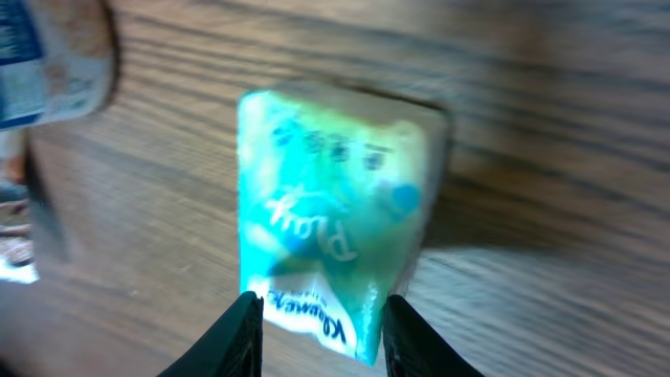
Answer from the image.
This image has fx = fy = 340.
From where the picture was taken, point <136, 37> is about 12.5 cm away.
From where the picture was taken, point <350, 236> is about 8.7 cm away.
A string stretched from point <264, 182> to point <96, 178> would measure 12.3 cm.
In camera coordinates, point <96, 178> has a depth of 16.7 cm.
